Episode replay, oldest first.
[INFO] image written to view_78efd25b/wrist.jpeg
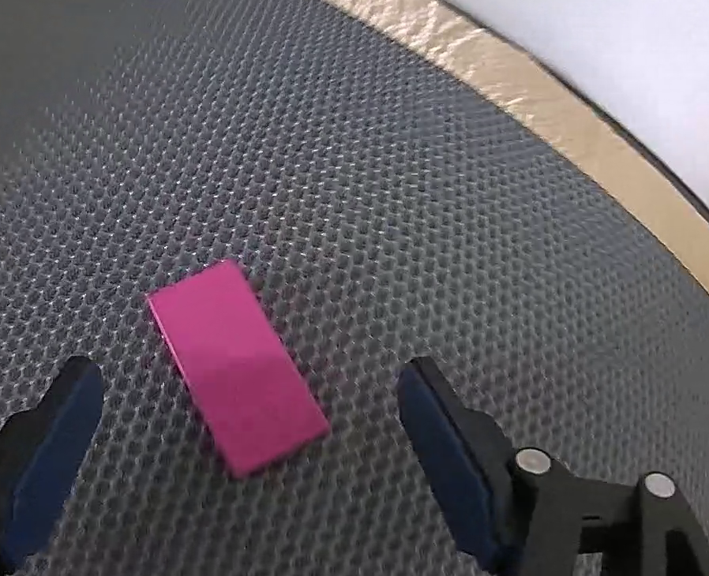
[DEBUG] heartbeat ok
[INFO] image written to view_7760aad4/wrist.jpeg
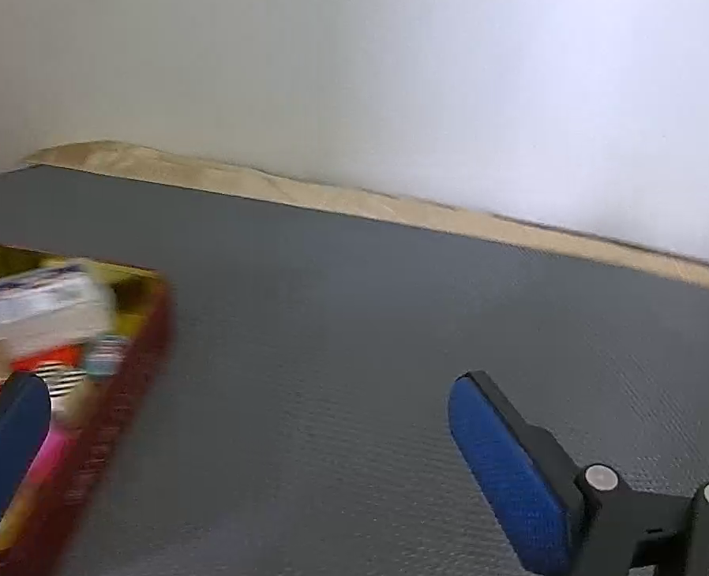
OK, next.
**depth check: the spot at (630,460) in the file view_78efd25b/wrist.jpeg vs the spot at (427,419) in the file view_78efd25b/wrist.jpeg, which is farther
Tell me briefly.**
Looks like the spot at (630,460) in the file view_78efd25b/wrist.jpeg.

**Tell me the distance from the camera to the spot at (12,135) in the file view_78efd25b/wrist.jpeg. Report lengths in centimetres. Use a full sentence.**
The camera is 15.9 centimeters from the spot at (12,135) in the file view_78efd25b/wrist.jpeg.

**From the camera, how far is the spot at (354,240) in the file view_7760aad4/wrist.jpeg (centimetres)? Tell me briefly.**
Around 48.8 centimeters.

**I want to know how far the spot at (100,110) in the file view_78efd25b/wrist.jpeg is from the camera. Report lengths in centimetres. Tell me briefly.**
Approximately 17.6 centimeters.

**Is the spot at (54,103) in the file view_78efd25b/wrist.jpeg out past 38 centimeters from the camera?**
no

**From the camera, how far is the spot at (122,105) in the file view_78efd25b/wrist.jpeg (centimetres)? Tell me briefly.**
Roughly 18.0 centimeters.

